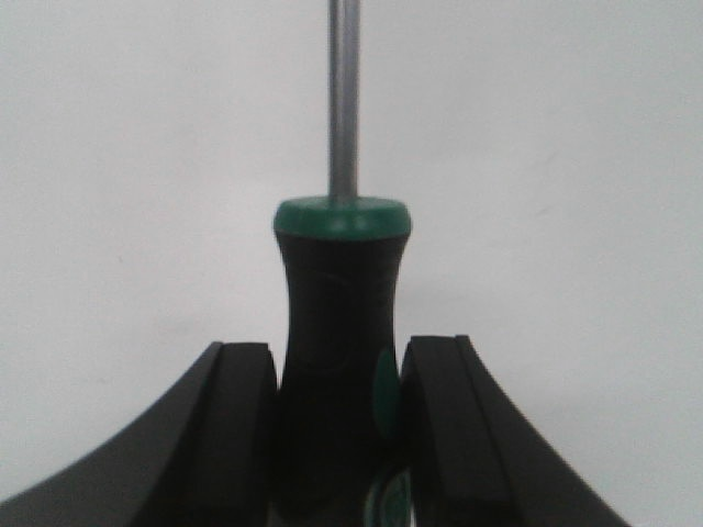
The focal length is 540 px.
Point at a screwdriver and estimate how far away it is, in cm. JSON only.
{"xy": [343, 238], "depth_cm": 9.0}
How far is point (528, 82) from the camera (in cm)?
22.3
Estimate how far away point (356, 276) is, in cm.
9.2
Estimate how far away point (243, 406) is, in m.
0.084
